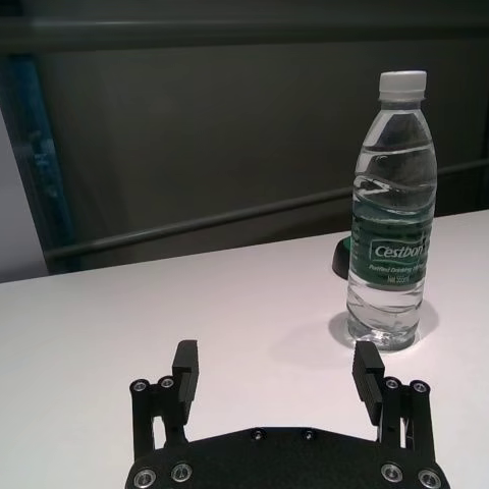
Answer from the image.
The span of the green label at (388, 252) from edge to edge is 2 in.
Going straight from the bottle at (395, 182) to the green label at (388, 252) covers 2 in.
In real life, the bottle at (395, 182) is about 9 in long.
